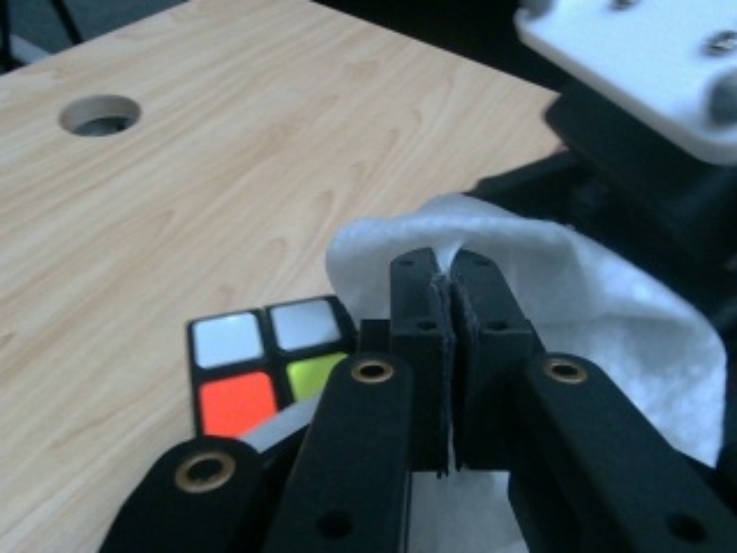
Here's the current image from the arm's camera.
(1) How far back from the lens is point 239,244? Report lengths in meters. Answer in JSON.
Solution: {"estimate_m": 0.278}
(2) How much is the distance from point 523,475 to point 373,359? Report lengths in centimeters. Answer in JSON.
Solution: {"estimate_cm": 2.8}
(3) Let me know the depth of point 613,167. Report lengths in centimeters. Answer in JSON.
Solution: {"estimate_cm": 9.3}
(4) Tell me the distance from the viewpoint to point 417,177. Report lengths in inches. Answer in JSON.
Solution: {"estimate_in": 13.0}
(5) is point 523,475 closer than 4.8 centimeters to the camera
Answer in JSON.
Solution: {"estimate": false}
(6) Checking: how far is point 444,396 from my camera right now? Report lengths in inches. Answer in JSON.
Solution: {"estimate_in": 3.2}
